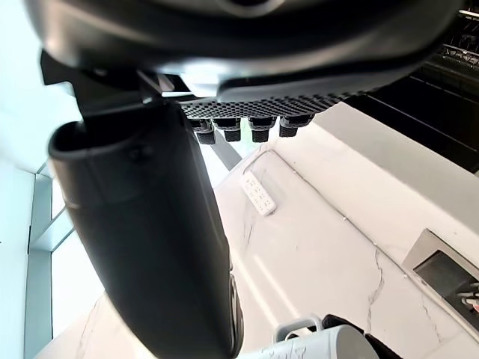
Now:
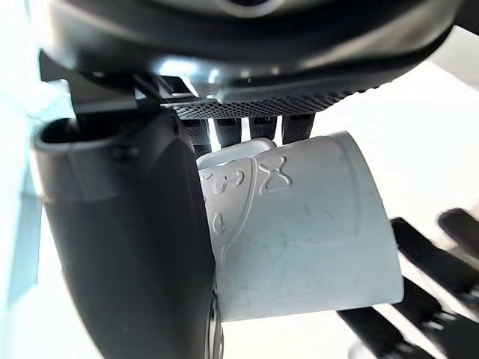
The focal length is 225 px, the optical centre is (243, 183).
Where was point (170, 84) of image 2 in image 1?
on the gripper
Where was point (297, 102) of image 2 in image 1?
on the gripper
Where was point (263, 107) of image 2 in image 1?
on the gripper
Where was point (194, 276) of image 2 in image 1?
on the gripper
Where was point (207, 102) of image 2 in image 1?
on the gripper
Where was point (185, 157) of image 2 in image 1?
on the gripper
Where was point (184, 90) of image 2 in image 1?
on the gripper
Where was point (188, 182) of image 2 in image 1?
on the gripper
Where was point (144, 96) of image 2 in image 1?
on the gripper
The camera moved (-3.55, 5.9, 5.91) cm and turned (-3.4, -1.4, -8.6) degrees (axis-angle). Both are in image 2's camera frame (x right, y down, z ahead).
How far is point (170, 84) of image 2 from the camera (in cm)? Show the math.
In image 1: it moves with the camera, so can't triangulate
Estimated depth ~ 6.8 cm
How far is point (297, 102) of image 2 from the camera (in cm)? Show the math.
In image 1: it moves with the camera, so can't triangulate
Estimated depth ~ 8.1 cm
